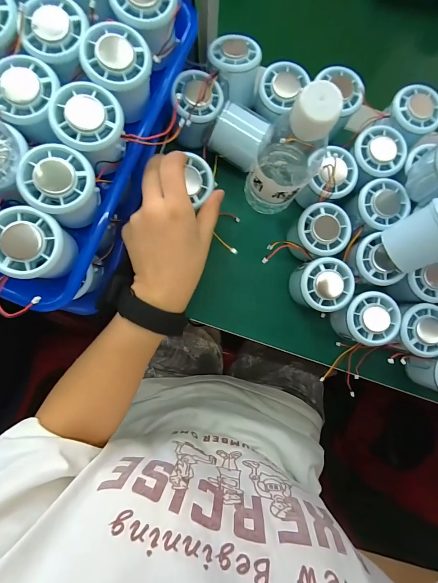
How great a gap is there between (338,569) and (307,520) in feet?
0.118

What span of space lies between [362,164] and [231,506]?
365 millimetres

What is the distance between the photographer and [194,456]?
1.033ft

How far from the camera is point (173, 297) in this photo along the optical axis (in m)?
0.272

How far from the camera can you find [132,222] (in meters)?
0.268

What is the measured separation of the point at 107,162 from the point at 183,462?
29.5 centimetres

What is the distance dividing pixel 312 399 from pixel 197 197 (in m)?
0.414

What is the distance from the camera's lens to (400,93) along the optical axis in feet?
1.078

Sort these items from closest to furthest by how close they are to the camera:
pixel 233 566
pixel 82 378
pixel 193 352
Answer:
pixel 233 566
pixel 82 378
pixel 193 352

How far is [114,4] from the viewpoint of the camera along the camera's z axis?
0.251 meters

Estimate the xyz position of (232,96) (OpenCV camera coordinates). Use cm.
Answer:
(1.5, -21.9, 33.2)

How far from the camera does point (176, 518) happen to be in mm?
227

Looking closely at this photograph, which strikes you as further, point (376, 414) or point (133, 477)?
point (376, 414)

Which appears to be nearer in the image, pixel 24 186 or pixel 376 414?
pixel 24 186

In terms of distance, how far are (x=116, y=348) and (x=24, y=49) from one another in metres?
0.268

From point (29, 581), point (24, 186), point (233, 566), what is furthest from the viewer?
point (24, 186)

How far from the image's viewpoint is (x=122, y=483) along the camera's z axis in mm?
246

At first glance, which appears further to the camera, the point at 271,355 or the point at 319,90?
the point at 271,355

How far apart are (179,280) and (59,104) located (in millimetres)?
172

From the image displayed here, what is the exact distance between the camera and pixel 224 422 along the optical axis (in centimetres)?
41.7

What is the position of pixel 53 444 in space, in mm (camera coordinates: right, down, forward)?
(-148, 137, 265)

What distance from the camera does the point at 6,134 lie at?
237 mm

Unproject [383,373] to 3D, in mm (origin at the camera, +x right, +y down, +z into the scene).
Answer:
(223, 111, 400)
